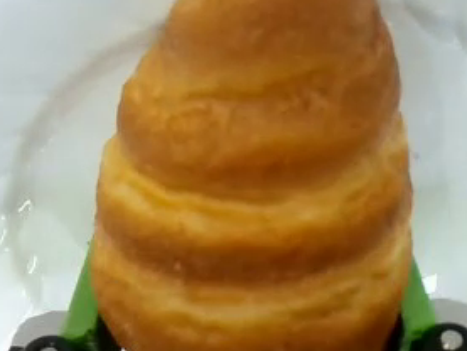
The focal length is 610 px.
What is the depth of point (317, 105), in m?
0.090
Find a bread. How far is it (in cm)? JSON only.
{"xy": [255, 188], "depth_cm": 9.2}
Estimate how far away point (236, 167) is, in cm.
9.1
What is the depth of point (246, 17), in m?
0.087
